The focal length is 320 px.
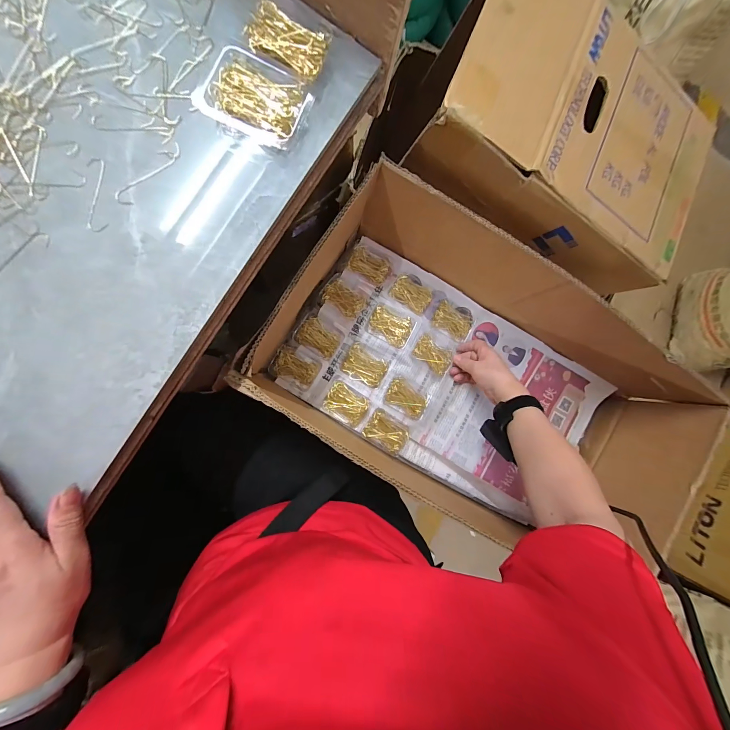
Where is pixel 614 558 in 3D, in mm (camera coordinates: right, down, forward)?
(208, 161, 264)

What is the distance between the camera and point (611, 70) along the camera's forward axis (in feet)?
1.552

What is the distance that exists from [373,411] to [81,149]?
46.4 cm

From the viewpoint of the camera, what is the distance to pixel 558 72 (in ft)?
1.458

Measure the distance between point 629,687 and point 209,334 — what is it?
36.2 cm

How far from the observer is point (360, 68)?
1.038ft

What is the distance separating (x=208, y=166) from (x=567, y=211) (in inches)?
18.62

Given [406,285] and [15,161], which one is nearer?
[15,161]

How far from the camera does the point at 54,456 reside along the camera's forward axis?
0.265 meters

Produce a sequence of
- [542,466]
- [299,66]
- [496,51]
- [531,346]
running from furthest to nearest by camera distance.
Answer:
[531,346], [496,51], [542,466], [299,66]

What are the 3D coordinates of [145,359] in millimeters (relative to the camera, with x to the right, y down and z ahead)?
(-191, -5, 275)

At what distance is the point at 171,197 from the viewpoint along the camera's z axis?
11.24 inches

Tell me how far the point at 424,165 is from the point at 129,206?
15.56 inches

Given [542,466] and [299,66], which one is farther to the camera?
[542,466]

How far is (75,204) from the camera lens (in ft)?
0.891

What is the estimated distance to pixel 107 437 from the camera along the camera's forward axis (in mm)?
268

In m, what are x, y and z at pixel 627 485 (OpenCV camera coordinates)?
(0.490, 0.226, 0.591)

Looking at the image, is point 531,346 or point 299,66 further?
point 531,346

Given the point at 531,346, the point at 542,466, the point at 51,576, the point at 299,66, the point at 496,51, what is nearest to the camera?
the point at 51,576

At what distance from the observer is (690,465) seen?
481mm

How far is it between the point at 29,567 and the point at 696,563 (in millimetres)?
1665

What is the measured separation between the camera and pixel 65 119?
272mm

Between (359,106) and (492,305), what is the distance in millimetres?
400
